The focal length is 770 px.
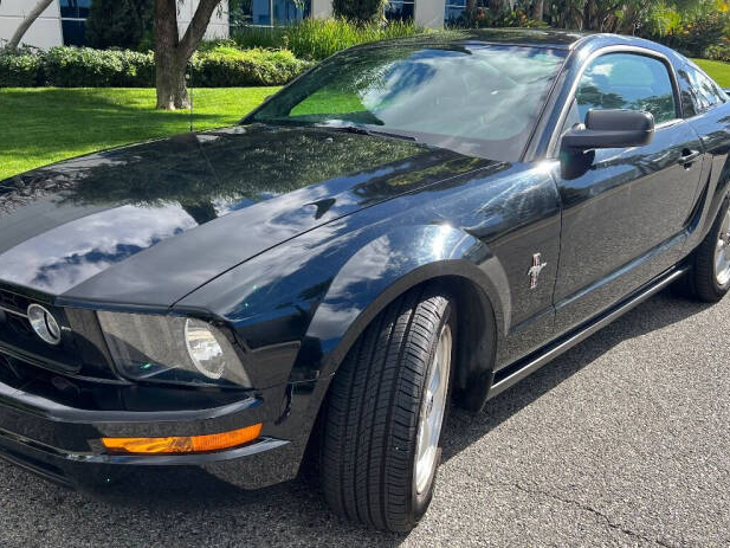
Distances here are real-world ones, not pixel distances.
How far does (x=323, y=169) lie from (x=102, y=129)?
23.9ft

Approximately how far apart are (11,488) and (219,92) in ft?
38.2

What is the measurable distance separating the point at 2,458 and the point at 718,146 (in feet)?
12.3

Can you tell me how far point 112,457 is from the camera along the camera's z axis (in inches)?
73.5

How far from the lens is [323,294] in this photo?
6.61 ft

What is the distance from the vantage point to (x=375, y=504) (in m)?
2.20

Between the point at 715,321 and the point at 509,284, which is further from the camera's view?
the point at 715,321

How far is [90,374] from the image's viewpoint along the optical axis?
194 cm

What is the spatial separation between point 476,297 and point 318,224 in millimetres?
614

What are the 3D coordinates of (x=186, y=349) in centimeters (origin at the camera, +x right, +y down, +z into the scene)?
(-44, 19, 188)

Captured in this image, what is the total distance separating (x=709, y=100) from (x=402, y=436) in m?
3.26

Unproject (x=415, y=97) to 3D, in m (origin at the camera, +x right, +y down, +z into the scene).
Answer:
(0.22, -0.75, 3.29)

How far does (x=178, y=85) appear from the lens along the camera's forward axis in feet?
37.2

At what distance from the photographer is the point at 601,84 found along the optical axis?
11.2 ft

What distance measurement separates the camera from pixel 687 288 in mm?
4548

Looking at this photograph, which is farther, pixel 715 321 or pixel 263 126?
pixel 715 321

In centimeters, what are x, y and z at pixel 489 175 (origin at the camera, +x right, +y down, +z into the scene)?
(43, -34, 271)

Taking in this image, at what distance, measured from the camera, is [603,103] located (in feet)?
11.1

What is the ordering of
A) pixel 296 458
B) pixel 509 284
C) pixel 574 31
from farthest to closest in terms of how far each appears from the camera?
pixel 574 31 → pixel 509 284 → pixel 296 458

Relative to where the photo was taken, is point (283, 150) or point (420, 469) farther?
point (283, 150)

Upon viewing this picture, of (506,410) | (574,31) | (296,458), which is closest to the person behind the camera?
(296,458)

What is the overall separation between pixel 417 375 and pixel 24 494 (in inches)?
53.2

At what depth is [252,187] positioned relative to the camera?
8.17 feet
